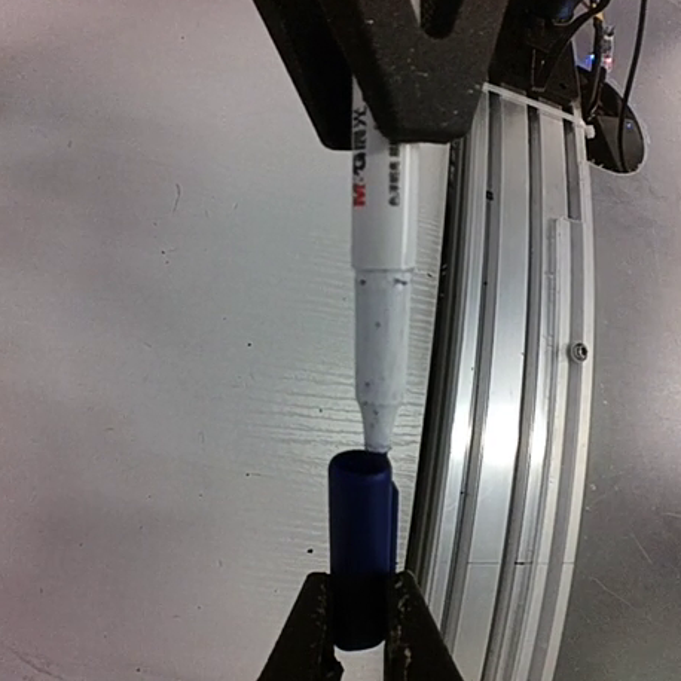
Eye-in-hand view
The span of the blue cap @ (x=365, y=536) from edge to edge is 1 cm.
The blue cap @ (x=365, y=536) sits 8 cm from the camera.
